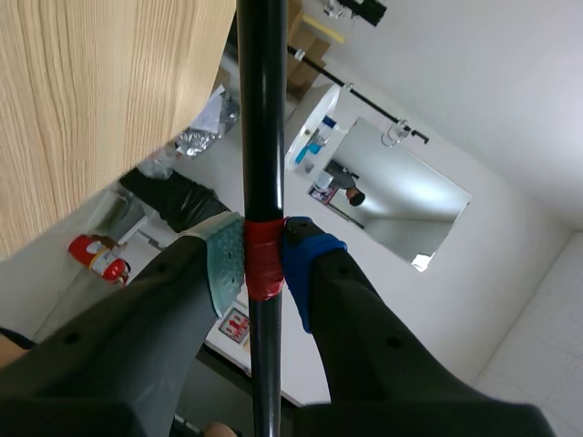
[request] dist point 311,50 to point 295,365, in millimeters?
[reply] ~2015 mm
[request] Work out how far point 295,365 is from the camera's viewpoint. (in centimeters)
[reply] ~237.2 cm
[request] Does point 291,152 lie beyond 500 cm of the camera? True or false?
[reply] false
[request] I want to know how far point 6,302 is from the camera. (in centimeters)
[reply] ~175.0 cm
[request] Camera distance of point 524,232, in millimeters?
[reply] ~2328 mm
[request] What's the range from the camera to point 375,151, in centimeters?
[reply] ~240.1 cm
